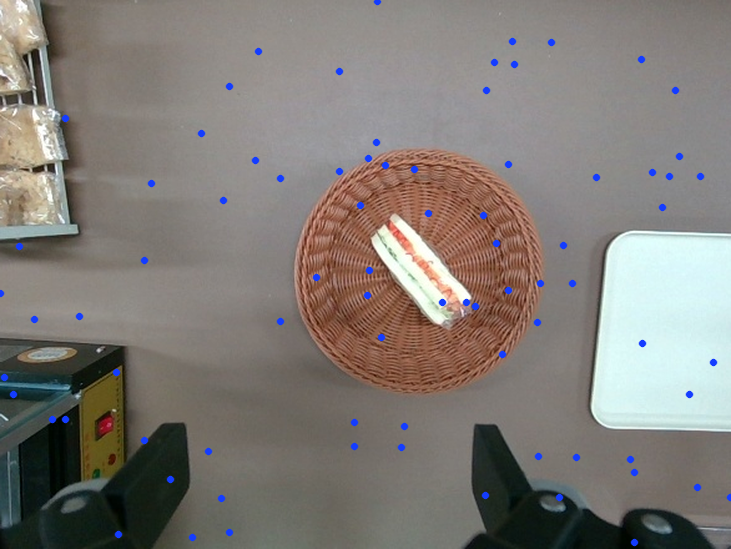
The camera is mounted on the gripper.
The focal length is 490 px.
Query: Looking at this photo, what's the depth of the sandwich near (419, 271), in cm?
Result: 53.2
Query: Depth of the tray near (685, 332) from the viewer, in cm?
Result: 62.9
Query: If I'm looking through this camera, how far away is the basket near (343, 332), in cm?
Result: 61.8
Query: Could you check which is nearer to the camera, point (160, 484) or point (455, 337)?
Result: point (160, 484)
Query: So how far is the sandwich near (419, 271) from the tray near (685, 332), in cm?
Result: 38.3
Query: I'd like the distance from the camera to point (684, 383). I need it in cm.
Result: 63.9
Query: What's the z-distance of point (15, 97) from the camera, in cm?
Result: 59.0
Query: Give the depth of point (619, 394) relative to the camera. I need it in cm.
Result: 64.3
